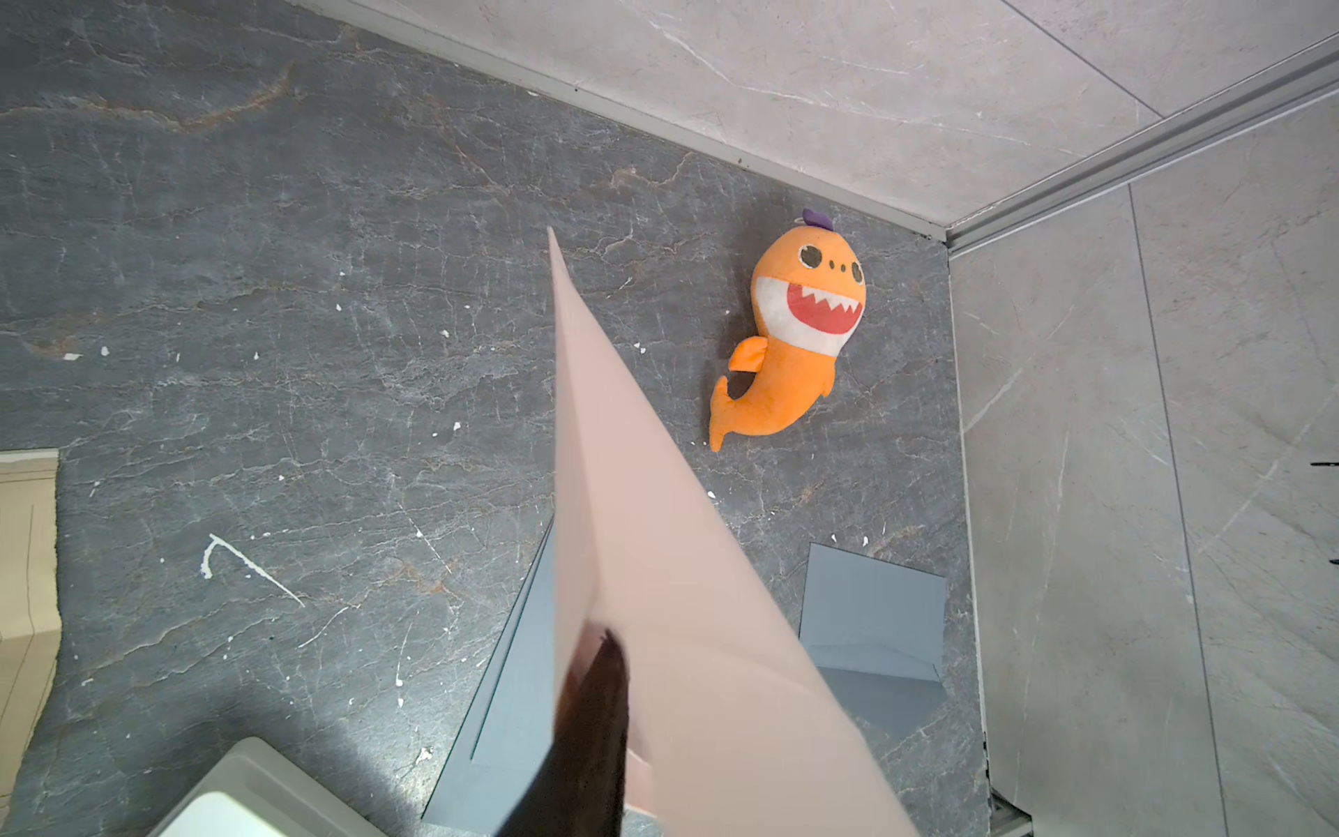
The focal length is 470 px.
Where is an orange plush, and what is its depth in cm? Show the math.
Position in the image: (806, 274)
Edges: (761, 435), (831, 223)
Size in the image = √((831 - 761)² + (435 - 223)²) = 223 px
True size ≈ 20.5 cm
Distance = focal length × true size / size in the image = 470 × 20.5 / 223 = 43.2 cm
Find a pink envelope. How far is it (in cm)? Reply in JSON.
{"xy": [750, 757], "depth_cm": 7.1}
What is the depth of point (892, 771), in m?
0.51
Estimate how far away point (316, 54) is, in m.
0.36
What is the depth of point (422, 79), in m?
0.39
